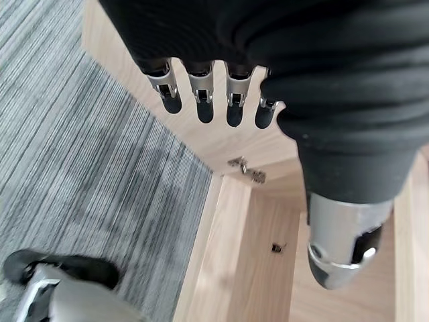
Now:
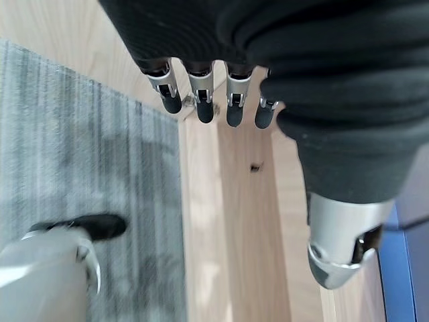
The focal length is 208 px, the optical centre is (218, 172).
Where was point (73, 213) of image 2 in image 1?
[67, 248]
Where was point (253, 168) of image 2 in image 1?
[274, 247]
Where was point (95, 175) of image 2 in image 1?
[110, 208]
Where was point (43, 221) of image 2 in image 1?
[30, 248]
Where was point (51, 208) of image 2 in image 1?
[45, 235]
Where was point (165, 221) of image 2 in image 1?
[163, 284]
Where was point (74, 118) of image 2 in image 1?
[116, 142]
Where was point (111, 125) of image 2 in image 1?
[149, 160]
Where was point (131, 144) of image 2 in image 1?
[160, 185]
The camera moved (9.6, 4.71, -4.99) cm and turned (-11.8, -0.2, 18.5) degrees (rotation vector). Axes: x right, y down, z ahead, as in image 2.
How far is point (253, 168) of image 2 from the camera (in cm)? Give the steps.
Same point in image 1: (274, 247)
Lens distortion: small
Corrected for the turn = (274, 247) rotated by (11.8, 0.2, -18.5) degrees = (286, 182)
Disparity in x = 286 − 253 = 33 px
Pixels from centre = 286 − 218 = 68 px
Depth = (focal length × move right − pixels from centre × move ahead) ÷ disparity = (208 × 9.6 − 68 × (-4.99)) ÷ 33 = (1996.8 − (-339.32)) ÷ 33 = 2336.12 ÷ 33 = 70.8 cm
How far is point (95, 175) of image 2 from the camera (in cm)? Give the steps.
Same point in image 1: (110, 208)
Lens distortion: small
Corrected for the turn = (110, 208) rotated by (11.8, 0.2, -18.5) degrees = (124, 197)
Disparity in x = 124 − 95 = 29 px
Pixels from centre = 124 − 218 = -94 px
Depth = (focal length × move right − pixels from centre × move ahead) ÷ disparity = (208 × 9.6 − (-94) × (-4.99)) ÷ 29 = (1996.8 − 469.06) ÷ 29 = 1527.74 ÷ 29 = 52.7 cm
